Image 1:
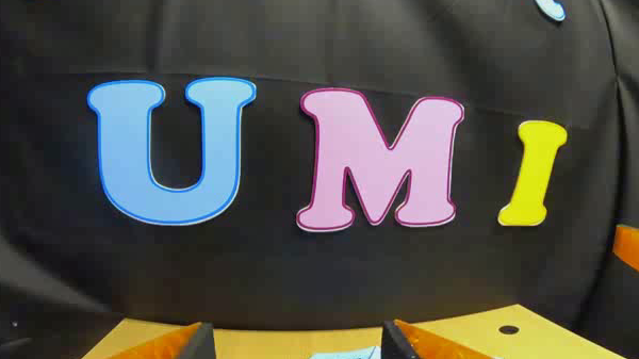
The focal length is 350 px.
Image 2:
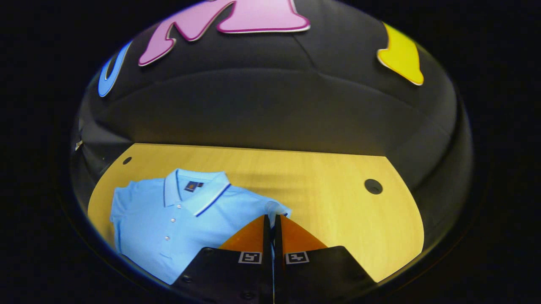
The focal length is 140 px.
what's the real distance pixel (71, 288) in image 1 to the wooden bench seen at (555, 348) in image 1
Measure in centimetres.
113 cm

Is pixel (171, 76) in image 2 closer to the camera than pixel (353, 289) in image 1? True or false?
true

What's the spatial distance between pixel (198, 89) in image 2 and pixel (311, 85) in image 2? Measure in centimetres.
23 cm

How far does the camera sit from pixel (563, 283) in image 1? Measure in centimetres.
76 cm

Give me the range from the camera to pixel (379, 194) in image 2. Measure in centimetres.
24 cm

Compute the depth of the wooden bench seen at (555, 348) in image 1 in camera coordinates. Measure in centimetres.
55 cm

